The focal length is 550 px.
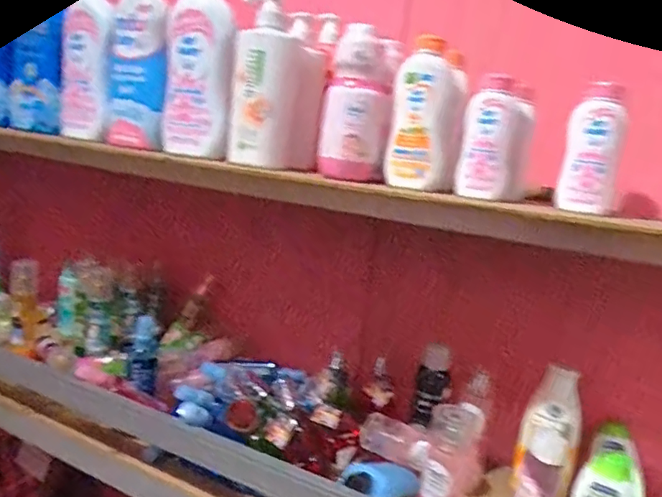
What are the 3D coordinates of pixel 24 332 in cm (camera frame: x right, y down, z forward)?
(-46.8, 12.8, 83.3)

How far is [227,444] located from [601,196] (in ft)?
1.51

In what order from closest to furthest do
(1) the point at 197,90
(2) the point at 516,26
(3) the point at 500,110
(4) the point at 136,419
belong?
1. (3) the point at 500,110
2. (4) the point at 136,419
3. (1) the point at 197,90
4. (2) the point at 516,26

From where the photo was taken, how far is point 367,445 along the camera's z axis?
0.65 m

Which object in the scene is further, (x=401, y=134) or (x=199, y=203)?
(x=199, y=203)

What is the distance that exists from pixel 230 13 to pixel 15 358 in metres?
0.55

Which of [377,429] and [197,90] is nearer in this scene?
[377,429]

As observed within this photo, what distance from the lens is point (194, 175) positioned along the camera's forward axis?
83.9cm

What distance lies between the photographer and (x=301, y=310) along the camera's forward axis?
0.94 m

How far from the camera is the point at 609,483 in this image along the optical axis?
0.55 m

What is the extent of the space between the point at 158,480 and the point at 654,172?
32.16 inches

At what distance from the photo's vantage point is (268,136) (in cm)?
64.7

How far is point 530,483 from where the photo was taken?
1.872ft

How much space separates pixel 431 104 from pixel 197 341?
0.54 metres

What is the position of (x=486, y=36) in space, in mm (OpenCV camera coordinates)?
(244, -333, 857)

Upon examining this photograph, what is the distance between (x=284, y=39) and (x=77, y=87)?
43.1 centimetres

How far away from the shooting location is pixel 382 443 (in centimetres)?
64.4

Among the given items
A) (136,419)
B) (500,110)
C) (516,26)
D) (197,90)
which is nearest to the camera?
(500,110)

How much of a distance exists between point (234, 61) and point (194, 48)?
0.07 meters

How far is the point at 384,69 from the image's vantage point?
61.0 cm

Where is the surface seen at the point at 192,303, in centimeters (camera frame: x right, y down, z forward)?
(-23.2, 9.2, 91.1)

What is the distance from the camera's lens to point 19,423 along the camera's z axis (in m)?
0.75

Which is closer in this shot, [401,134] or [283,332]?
[401,134]
